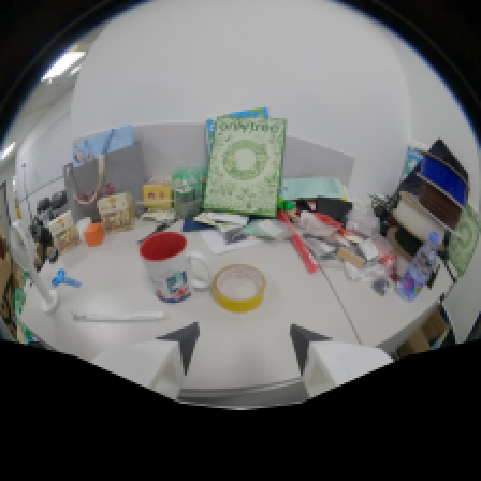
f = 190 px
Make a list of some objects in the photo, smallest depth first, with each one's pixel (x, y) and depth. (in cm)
white mug: [166, 256], 32.4 cm
yellow tape roll: [239, 288], 32.8 cm
yellow box: [117, 211], 44.9 cm
gray paper bag: [121, 170], 45.1 cm
green book: [245, 164], 48.3 cm
yellow box: [155, 196], 53.3 cm

